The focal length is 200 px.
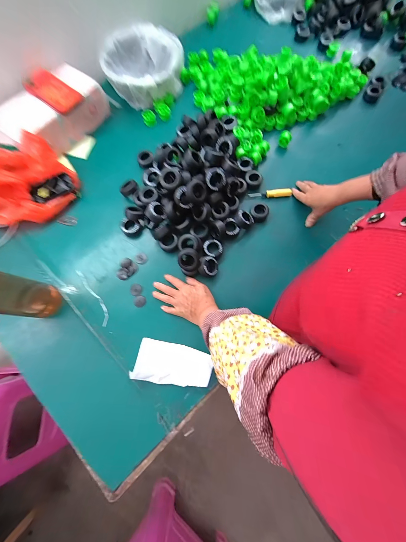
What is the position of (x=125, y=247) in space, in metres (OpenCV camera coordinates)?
(-0.200, -0.061, 0.526)

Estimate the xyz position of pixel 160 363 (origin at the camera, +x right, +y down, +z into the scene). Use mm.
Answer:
(-92, 200, 440)

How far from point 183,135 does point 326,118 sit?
0.468 metres

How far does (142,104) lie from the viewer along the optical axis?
0.656 meters

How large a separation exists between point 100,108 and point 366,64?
88.8 cm

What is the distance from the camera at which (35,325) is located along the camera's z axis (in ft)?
1.531

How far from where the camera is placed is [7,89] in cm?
58.7

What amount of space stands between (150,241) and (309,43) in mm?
985

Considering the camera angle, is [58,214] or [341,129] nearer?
[58,214]

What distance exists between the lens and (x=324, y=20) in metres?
0.782

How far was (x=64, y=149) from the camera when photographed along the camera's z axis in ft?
1.961

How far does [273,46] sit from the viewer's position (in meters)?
0.951

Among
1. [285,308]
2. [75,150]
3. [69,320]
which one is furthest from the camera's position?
[75,150]

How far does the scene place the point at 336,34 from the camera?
77.5 centimetres

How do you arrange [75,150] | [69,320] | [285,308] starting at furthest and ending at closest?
[75,150] > [69,320] > [285,308]

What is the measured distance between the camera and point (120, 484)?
0.390m

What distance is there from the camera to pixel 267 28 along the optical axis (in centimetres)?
86.7

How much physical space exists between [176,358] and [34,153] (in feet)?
1.962

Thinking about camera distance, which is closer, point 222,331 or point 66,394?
point 222,331

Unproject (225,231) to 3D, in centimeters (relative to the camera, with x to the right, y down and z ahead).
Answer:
(5.7, -10.0, 51.4)

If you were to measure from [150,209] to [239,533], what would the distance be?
148.7cm

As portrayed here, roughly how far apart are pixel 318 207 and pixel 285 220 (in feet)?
0.268

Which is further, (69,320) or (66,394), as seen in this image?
(69,320)
